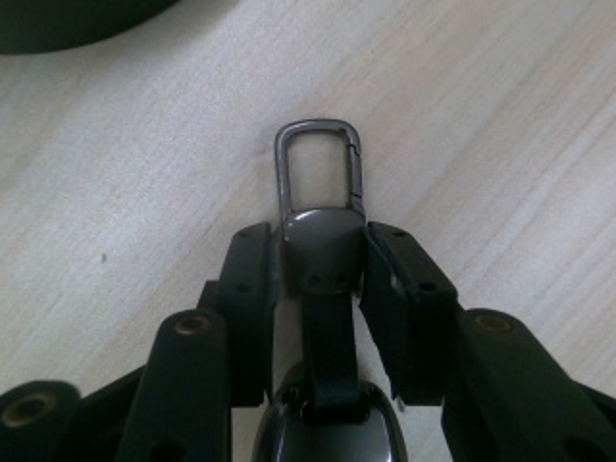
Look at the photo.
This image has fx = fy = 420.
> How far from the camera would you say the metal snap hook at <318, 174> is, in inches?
4.3
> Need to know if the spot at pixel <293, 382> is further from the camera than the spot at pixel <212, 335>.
Yes
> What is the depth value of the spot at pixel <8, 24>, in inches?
3.1
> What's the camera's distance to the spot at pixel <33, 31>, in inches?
3.3
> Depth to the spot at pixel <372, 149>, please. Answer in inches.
4.4
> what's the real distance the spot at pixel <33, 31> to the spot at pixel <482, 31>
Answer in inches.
4.2
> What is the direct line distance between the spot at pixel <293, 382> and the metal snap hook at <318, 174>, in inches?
2.0
